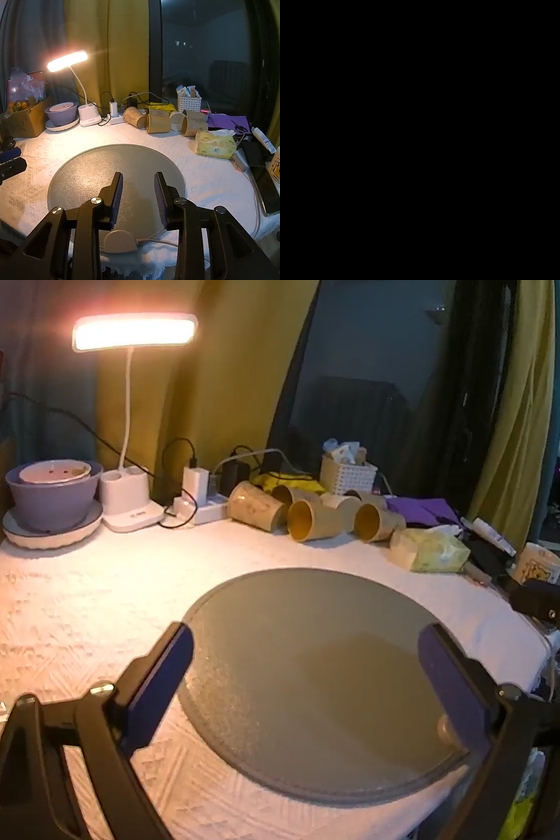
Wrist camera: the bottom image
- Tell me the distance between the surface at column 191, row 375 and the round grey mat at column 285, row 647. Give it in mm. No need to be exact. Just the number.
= 455
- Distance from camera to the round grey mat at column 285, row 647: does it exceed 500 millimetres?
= No.
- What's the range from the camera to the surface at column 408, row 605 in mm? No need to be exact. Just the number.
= 380
